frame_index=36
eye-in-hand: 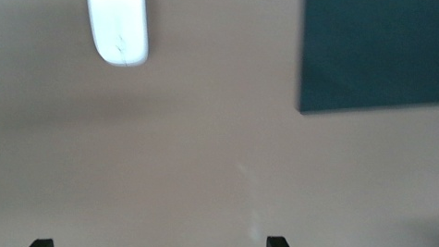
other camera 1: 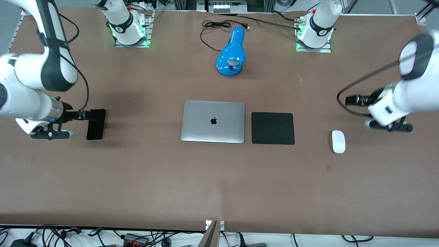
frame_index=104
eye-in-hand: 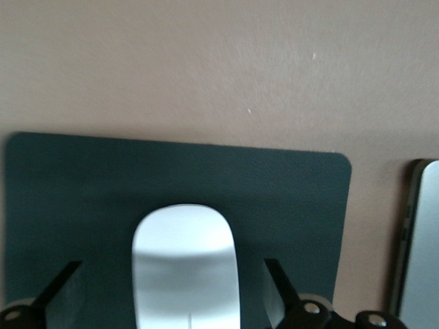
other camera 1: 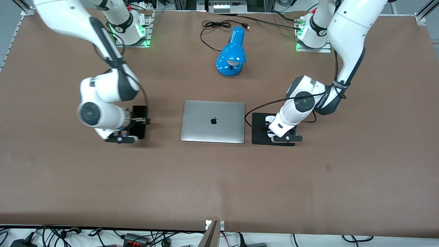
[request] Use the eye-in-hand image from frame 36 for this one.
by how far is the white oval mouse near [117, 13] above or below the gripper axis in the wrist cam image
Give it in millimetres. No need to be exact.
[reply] 147 mm up relative to the gripper axis.
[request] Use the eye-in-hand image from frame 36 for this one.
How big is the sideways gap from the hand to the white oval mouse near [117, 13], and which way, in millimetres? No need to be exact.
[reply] For the white oval mouse near [117, 13]: 65 mm left.
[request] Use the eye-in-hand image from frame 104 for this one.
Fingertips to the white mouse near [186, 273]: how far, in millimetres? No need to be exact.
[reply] The fingertips are 10 mm from the white mouse near [186, 273].
